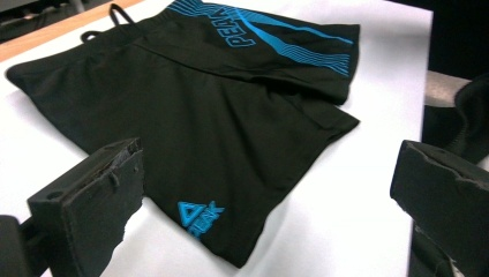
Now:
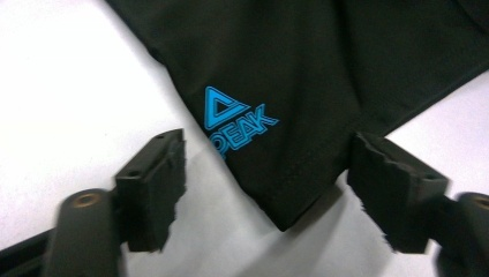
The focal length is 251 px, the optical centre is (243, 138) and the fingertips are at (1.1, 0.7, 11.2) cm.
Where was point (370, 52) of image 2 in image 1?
[267, 152]
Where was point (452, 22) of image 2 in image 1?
[303, 124]
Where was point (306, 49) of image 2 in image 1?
[231, 162]
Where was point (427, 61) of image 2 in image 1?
[297, 148]
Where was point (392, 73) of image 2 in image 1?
[281, 160]
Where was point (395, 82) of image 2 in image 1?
[283, 165]
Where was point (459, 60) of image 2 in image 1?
[311, 145]
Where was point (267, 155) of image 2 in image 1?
[221, 230]
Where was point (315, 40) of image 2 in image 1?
[235, 155]
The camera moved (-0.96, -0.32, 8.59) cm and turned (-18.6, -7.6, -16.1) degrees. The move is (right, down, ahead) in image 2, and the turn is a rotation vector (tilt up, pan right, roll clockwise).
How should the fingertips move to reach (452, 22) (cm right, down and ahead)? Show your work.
Match in image 1: (303, 124)
Lens distortion: small
Corrected for the turn = (303, 124) rotated by (18.6, 7.6, 16.1) degrees = (359, 61)
Disparity in x = 359 - 452 = -93 px
Pixels from centre = 359 - 243 = 116 px
Depth = (focal length · move right - pixels from centre · move ahead) / disparity = (251 · (-0.96) - 116 · 8.59) / (-93) = (-240.96 - 996.44) / (-93) = -1237.4 / (-93) = 13.3 cm
Right of the camera = (x - centre x) · depth / focal length = (452 - 243) · 13.3 / 251 = 11.1 cm
Down from the camera = (y - centre y) · depth / focal length = (22 - 138) · 13.3 / 251 = -6.1 cm
Offset = (right, down, depth) - fingertips = (11.1, -6.1, 13.3) - (1.1, 0.7, 11.2) = (10.0, -6.8, 2.1) cm
Between the fingers? no
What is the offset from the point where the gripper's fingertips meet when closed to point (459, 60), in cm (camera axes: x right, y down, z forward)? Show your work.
Match in image 1: (311, 145)
Lens distortion: small
Corrected for the turn = (311, 145) rotated by (18.6, 7.6, 16.1) degrees = (358, 86)
Disparity in x = 358 - 459 = -101 px
Pixels from centre = 358 - 243 = 115 px
Depth = (focal length · move right - pixels from centre · move ahead) / disparity = (251 · (-0.96) - 115 · 8.59) / (-101) = (-240.96 - 987.85) / (-101) = -1228.81 / (-101) = 12.2 cm
Right of the camera ≈ 10.7 cm
Down from the camera ≈ -3.8 cm
Offset = (right, down, depth) - fingertips = (10.7, -3.8, 12.2) - (1.1, 0.7, 11.2) = (9.6, -4.5, 1.0) cm
Between the fingers? no
